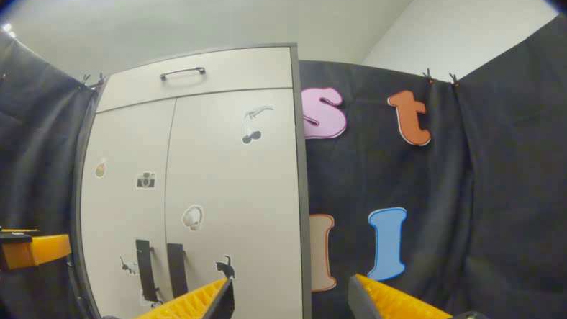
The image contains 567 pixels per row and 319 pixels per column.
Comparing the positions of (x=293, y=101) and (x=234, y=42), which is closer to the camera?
(x=293, y=101)

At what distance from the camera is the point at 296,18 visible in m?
1.548

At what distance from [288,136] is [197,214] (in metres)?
0.273

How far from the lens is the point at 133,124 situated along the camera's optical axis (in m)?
0.513

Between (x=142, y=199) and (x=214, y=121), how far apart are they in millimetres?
272

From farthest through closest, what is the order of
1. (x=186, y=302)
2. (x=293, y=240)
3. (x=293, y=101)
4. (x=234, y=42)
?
1. (x=234, y=42)
2. (x=293, y=101)
3. (x=293, y=240)
4. (x=186, y=302)

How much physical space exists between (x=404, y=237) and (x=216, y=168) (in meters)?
0.727

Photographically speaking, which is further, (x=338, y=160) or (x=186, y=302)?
(x=338, y=160)

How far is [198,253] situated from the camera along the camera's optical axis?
42.7 centimetres

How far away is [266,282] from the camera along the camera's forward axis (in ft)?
1.334

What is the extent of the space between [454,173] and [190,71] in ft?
3.237

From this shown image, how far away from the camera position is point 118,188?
0.470 meters

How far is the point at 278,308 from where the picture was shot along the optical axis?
38.8 centimetres

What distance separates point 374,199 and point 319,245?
0.911ft

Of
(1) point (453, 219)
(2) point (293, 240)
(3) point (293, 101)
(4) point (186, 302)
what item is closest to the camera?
(4) point (186, 302)

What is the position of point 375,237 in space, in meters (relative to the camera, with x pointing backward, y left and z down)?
(-0.754, -0.341, 0.319)

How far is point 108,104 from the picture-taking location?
1.713ft

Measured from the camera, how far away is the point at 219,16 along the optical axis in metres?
1.448

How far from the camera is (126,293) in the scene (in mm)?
385

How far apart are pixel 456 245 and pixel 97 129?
132.5 cm

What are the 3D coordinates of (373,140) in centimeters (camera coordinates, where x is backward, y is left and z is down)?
(-83.3, -34.2, -8.7)

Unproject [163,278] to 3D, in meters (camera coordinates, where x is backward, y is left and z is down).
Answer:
(-0.408, 0.280, 0.299)

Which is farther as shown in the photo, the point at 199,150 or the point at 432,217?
the point at 432,217
